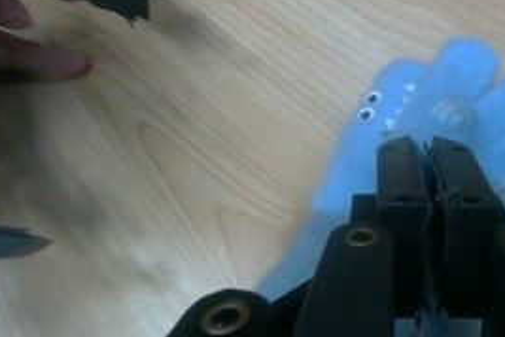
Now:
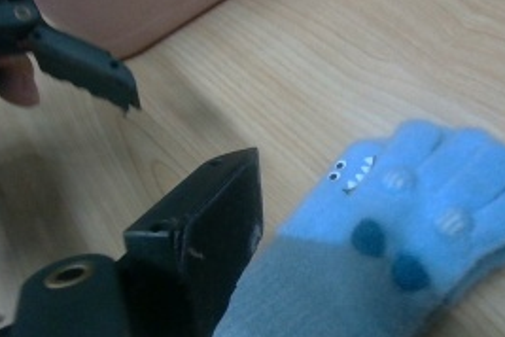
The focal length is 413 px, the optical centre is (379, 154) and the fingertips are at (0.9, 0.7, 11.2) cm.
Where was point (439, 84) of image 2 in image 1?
[480, 33]
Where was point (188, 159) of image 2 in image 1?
[184, 123]
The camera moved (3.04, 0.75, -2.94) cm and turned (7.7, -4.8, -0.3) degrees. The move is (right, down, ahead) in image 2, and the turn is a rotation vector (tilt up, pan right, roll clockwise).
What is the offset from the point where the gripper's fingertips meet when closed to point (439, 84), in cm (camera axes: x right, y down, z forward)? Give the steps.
Match in image 1: (480, 33)
Lens distortion: small
With the camera's turn undone = (480, 33) rotated by (-7.7, 4.8, 0.3) degrees = (514, 90)
Parallax in x = 514 - 439 = 75 px
Pixels from centre = 514 - 379 = 135 px
Depth = (focal length * move right - pixels from centre * move ahead) / parallax = (413 * 3.04 - 135 * (-2.94)) / 75 = (1255.52 - (-396.9)) / 75 = 1652.42 / 75 = 22.0 cm
Right of the camera = (x - centre x) * depth / focal length = (439 - 379) * 22.0 / 413 = 3.2 cm
Down from the camera = (y - centre y) * depth / focal length = (84 - 154) * 22.0 / 413 = -3.7 cm
From the fingertips = (right, down, depth) - fingertips = (3.2, -3.7, 22.0) - (0.9, 0.7, 11.2) = (2.3, -4.4, 10.8) cm
Is that point where the fingertips would close? no
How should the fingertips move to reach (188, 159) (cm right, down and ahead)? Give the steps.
Match in image 1: (184, 123)
Lens distortion: small
With the camera's turn undone = (184, 123) rotated by (-7.7, 4.8, 0.3) degrees = (225, 178)
Parallax in x = 225 - 188 = 37 px
Pixels from centre = 225 - 379 = -154 px
Depth = (focal length * move right - pixels from centre * move ahead) / parallax = (413 * 3.04 - (-154) * (-2.94)) / 37 = (1255.52 - 452.76) / 37 = 802.76 / 37 = 21.7 cm
Right of the camera = (x - centre x) * depth / focal length = (188 - 379) * 21.7 / 413 = -10.0 cm
Down from the camera = (y - centre y) * depth / focal length = (159 - 154) * 21.7 / 413 = 0.3 cm
From the fingertips = (right, down, depth) - fingertips = (-10.0, 0.3, 21.7) - (0.9, 0.7, 11.2) = (-10.9, -0.4, 10.5) cm
Is that point where the fingertips would close? no
